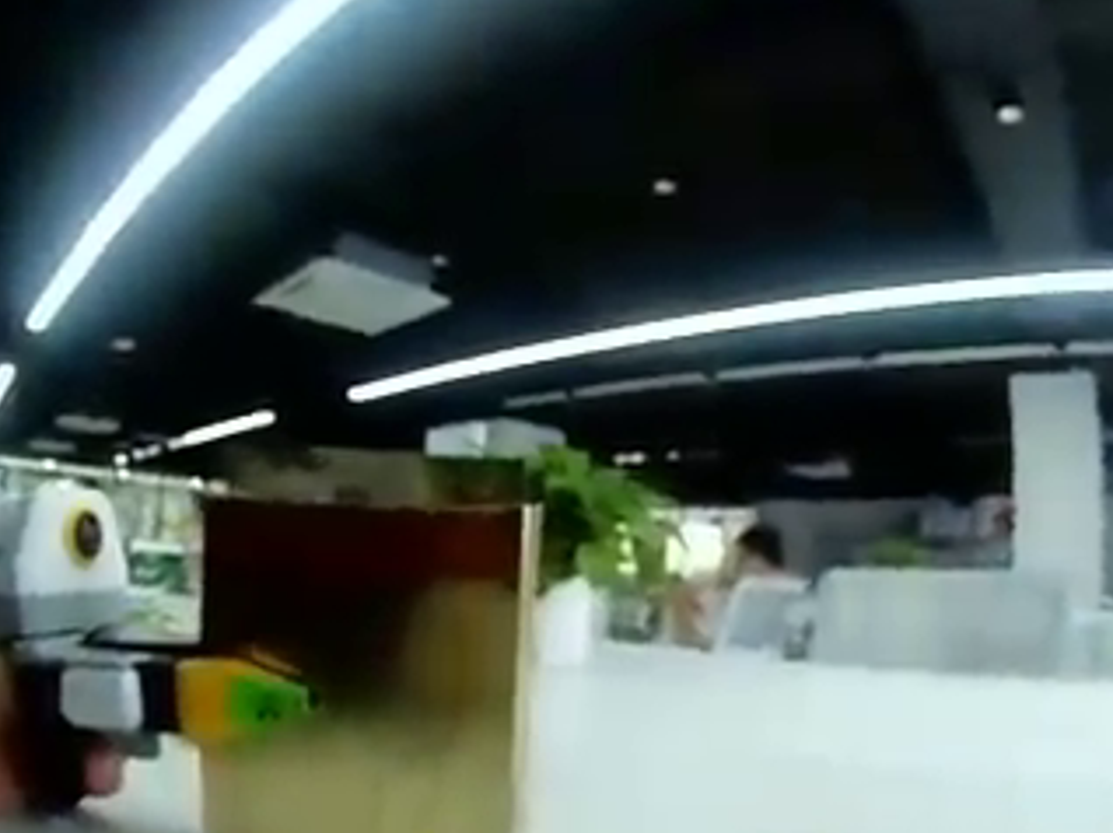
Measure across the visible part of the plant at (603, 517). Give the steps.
Physical size ≈ 16.3 cm
Edges: (603, 467), (603, 586)
Apparent size = 586 - 467 = 119 px
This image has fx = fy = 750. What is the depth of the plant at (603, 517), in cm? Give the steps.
Distance = focal length * physical size / apparent size = 750 * 16.3 / 119 = 102.7 cm
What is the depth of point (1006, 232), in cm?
335.5
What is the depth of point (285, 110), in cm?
275.5
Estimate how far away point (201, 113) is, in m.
2.335
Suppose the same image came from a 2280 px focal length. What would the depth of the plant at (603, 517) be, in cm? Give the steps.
Distance = focal length * physical size / apparent size = 2280 * 16.3 / 119 = 312.3 cm
